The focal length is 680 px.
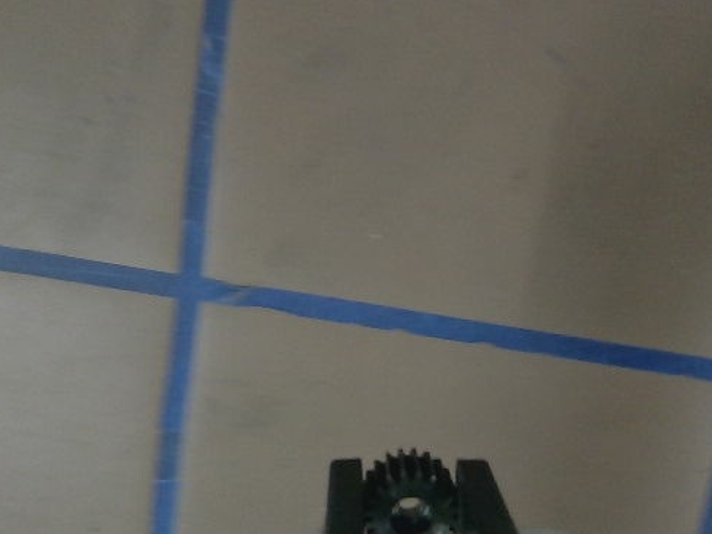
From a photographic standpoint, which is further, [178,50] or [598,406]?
[598,406]

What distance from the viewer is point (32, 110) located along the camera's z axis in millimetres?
257

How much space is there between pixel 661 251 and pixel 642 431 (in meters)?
0.079

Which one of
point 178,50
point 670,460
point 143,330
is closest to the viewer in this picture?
point 178,50

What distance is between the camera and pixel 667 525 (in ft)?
0.992

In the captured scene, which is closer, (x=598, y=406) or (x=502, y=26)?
(x=502, y=26)

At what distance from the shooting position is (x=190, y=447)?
0.286m

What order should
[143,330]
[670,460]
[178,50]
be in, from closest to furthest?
[178,50], [143,330], [670,460]

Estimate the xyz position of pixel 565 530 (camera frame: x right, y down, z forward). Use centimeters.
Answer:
(9.2, 11.6, 30.0)

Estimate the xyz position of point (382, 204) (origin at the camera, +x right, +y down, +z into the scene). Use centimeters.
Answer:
(1.1, -2.5, 27.0)

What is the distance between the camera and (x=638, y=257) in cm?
27.8

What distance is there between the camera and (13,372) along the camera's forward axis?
0.909 feet

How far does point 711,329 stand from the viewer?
0.936 ft

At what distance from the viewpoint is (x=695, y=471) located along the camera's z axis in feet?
0.977

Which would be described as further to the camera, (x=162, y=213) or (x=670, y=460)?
(x=670, y=460)

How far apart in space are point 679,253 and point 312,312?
0.500ft

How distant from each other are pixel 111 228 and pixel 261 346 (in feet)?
0.248

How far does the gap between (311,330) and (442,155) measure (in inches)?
3.47

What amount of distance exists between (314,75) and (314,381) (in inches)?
4.86

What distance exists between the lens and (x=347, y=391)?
28.4cm

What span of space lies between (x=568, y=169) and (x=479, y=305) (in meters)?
0.065

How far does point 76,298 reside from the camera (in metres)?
0.272

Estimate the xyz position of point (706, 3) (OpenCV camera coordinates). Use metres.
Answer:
(0.136, -0.102, 0.259)
